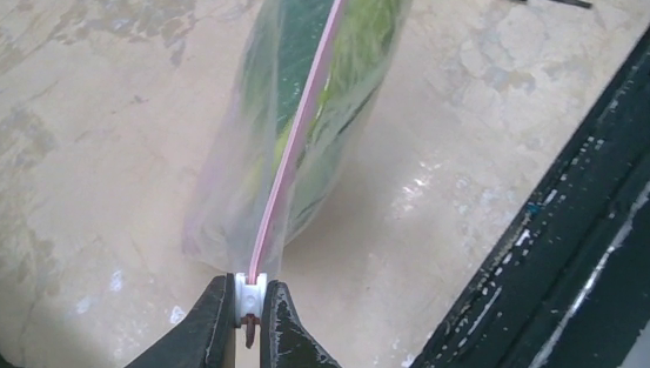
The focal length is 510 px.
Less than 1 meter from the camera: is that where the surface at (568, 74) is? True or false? True.
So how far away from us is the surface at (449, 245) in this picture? 45.0 centimeters.
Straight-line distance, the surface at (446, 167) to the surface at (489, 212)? 5.5 centimeters.
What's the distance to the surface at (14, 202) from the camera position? 48.3 centimeters.
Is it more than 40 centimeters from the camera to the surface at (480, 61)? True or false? True.
